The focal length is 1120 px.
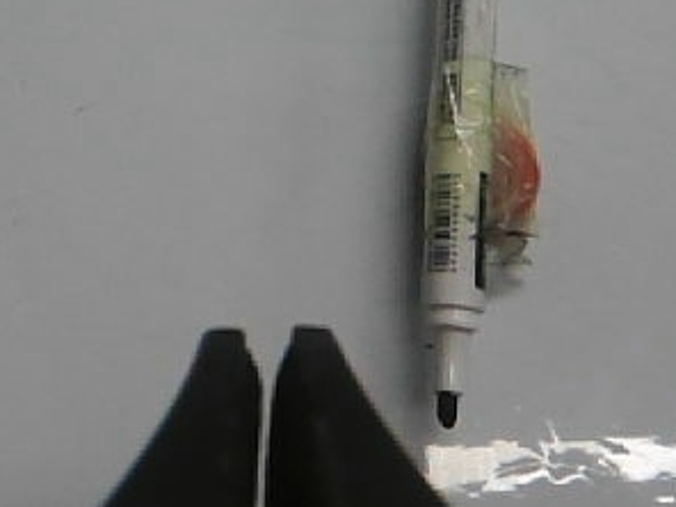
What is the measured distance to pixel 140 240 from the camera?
29.0 centimetres

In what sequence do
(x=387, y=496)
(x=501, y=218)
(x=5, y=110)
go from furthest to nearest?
1. (x=5, y=110)
2. (x=501, y=218)
3. (x=387, y=496)

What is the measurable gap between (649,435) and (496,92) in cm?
8.9

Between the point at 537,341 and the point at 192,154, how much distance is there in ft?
0.325

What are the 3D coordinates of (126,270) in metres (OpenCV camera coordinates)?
(-0.054, 0.004, 0.289)

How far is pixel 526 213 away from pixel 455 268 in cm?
3.0

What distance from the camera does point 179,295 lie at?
288 millimetres

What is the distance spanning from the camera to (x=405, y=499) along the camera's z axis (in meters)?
0.086

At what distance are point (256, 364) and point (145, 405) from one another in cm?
18.5

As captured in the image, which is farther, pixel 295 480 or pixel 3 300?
pixel 3 300

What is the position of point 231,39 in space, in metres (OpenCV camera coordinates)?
(-0.029, -0.058, 0.301)

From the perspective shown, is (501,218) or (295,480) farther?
(501,218)

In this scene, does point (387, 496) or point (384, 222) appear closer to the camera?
point (387, 496)

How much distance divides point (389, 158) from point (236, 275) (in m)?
0.050

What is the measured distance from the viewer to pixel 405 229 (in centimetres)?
29.2

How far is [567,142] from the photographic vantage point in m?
0.296

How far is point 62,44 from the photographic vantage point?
0.300m

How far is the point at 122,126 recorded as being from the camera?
0.970 feet

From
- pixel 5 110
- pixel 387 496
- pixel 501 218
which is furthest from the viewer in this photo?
pixel 5 110

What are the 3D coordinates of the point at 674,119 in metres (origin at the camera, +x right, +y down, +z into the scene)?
(0.087, -0.035, 0.297)

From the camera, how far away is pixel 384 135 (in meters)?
0.296

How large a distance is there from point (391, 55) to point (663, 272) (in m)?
0.088

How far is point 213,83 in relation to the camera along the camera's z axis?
298 mm
